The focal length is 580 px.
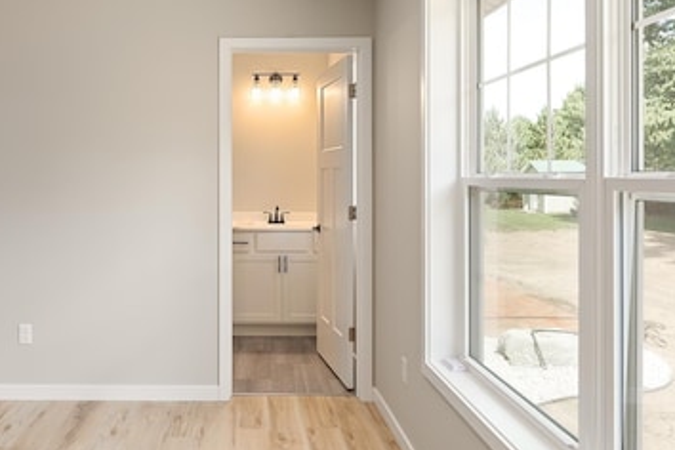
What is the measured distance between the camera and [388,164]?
3.14 m

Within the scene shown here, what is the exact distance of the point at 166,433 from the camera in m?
2.93

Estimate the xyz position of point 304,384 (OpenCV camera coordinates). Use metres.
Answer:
(-0.24, 0.98, 3.75)

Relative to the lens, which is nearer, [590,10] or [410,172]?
[590,10]

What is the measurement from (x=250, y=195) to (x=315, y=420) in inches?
95.6

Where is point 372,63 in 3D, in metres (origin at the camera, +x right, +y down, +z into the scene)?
(0.19, -0.94, 3.37)

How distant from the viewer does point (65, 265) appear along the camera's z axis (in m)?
3.18

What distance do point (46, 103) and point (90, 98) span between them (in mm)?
261

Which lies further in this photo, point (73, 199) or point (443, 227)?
point (73, 199)

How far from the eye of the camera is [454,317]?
8.41ft

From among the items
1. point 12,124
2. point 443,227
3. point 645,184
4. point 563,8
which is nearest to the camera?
point 645,184

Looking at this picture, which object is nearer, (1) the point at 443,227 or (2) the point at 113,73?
(1) the point at 443,227

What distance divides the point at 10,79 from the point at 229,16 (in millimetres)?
1347

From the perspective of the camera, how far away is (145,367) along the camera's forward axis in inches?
130

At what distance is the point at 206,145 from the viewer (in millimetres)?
3257

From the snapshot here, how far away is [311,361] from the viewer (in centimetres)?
421

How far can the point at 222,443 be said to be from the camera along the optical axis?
2878 mm

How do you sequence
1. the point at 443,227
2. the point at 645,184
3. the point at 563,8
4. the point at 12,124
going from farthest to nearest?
the point at 12,124
the point at 443,227
the point at 563,8
the point at 645,184

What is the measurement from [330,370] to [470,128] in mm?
2150

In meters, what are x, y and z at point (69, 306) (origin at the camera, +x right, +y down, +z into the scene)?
(-1.56, 0.48, 3.21)

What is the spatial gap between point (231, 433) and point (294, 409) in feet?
1.52

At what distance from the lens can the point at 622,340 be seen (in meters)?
1.55

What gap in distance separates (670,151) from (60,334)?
306 centimetres
